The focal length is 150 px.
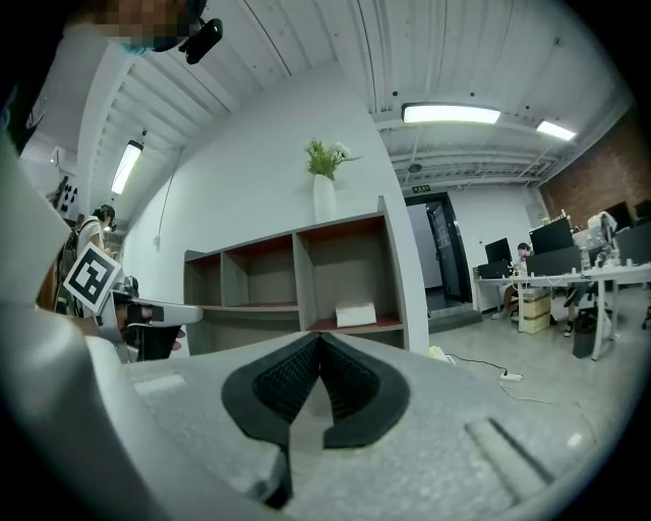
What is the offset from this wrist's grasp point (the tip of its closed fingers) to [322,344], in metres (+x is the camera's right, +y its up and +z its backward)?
(0.007, -0.007, 0.007)

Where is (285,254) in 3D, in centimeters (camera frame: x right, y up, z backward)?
(-14.5, 1.4, -57.4)

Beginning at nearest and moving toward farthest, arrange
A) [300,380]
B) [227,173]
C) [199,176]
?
[300,380], [227,173], [199,176]

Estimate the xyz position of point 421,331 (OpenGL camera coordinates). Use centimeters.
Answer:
(30.3, -22.4, -40.2)

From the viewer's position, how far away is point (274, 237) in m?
0.443

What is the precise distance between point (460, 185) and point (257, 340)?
4252 mm

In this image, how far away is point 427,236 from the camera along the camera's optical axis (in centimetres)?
350.0

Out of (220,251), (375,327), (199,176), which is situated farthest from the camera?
(199,176)

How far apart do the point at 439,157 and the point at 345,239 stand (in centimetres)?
273.2

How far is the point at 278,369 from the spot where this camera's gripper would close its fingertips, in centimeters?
4.5

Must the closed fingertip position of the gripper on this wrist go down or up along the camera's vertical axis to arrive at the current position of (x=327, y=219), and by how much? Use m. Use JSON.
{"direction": "up", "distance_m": 0.167}

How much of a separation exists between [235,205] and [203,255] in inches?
12.25

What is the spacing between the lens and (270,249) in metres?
0.567

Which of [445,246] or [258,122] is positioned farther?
[445,246]

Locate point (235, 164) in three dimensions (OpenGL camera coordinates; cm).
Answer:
(-53.2, 57.1, -77.0)

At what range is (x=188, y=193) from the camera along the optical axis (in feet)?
3.015

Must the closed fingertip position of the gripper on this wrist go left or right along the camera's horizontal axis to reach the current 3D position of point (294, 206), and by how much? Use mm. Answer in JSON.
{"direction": "left", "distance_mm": 110}

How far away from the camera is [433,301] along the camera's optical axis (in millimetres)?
3157

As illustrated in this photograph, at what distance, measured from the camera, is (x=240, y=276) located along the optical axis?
0.575m

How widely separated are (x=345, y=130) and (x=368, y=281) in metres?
0.668

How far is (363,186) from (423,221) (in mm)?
3987

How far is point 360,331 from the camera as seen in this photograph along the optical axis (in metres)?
0.338

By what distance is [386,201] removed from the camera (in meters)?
0.491

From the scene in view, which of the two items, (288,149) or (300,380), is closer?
(300,380)

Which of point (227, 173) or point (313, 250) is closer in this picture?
point (313, 250)

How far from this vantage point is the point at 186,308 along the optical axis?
16.3 cm

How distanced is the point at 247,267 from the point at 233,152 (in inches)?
31.79
